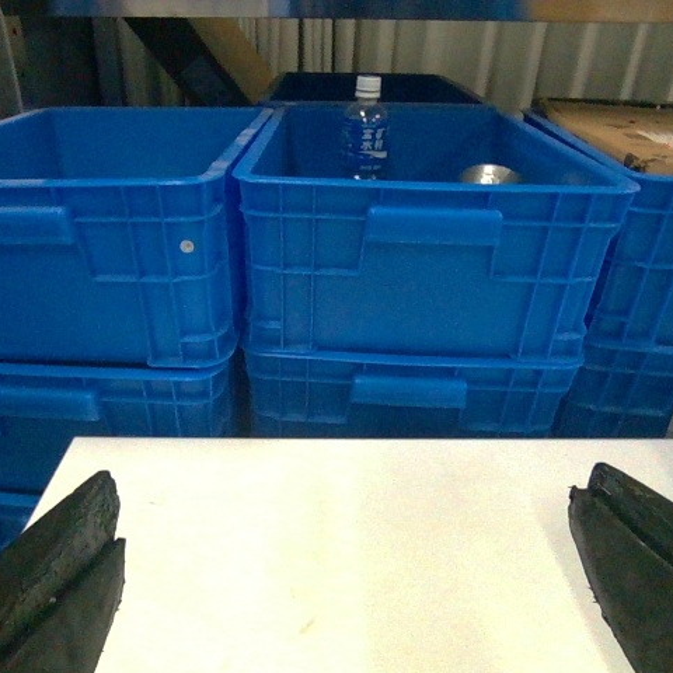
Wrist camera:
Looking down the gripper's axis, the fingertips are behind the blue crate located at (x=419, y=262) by 361 millimetres.
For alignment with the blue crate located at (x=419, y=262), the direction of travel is right.
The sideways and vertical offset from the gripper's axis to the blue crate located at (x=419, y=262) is 89 millimetres to the right and 105 millimetres down.
